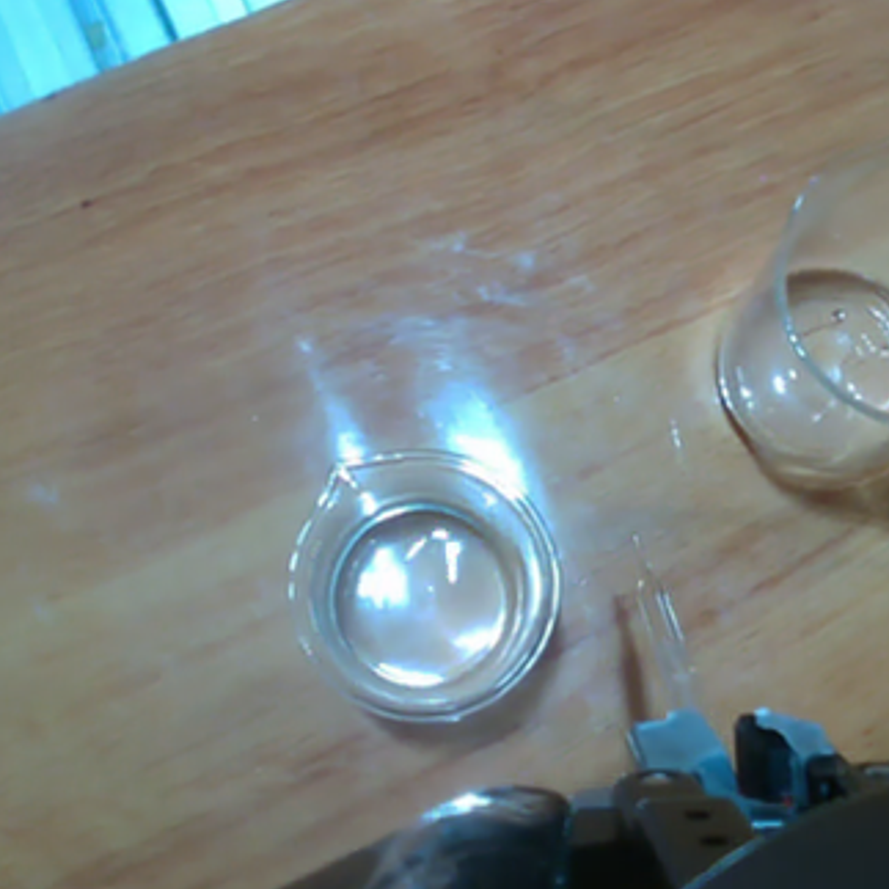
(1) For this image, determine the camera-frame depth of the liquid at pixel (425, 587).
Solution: 410mm
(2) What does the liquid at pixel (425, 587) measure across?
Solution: 55mm
